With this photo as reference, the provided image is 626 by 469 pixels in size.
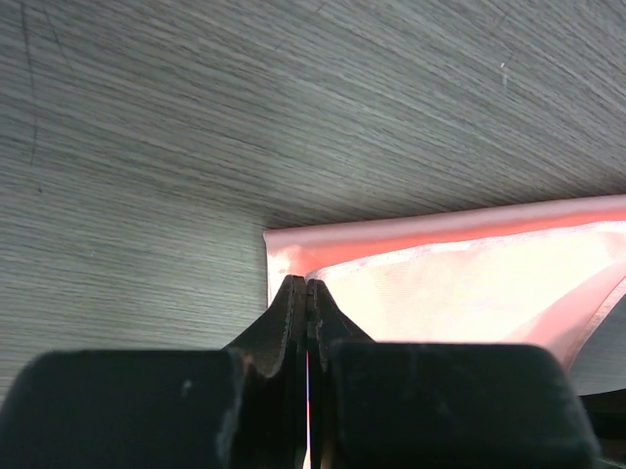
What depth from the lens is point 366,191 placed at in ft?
0.57

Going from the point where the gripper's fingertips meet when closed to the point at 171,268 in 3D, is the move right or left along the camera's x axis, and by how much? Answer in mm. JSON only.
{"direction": "left", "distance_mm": 58}

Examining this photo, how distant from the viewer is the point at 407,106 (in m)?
0.16

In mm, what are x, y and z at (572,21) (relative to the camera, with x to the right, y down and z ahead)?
(108, -90, 158)

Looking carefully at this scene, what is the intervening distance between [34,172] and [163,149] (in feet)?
0.14

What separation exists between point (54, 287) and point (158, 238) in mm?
47

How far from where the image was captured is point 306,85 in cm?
14.2

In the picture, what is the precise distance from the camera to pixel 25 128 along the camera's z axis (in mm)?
124

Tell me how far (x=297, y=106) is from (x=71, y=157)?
0.270 ft

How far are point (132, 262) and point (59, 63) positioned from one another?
7.7 centimetres

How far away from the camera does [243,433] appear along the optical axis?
0.118ft

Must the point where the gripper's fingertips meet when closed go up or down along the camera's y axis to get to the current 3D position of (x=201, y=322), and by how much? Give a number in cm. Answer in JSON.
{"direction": "down", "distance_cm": 2.4}

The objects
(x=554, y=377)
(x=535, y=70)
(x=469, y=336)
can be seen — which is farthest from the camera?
(x=469, y=336)

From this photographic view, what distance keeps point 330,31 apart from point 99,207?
0.350 ft

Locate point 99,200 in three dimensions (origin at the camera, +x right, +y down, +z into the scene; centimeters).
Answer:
(-8.0, -1.3, 14.3)

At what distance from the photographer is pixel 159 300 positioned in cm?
17.2

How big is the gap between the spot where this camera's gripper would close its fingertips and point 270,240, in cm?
3.0

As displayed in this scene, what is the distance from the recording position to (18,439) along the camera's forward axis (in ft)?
0.10

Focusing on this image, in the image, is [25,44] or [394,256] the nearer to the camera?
[25,44]

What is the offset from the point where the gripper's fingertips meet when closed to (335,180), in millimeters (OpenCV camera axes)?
(13, -43, 16)

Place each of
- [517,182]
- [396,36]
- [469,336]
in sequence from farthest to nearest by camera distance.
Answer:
[469,336] → [517,182] → [396,36]

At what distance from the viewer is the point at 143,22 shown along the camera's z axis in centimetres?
11.9

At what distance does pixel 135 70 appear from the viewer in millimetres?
125

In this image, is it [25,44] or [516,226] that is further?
[516,226]

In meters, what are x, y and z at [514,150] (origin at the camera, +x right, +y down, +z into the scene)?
(0.097, -0.041, 0.184)

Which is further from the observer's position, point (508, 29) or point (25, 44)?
point (508, 29)

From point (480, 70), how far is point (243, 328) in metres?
0.16
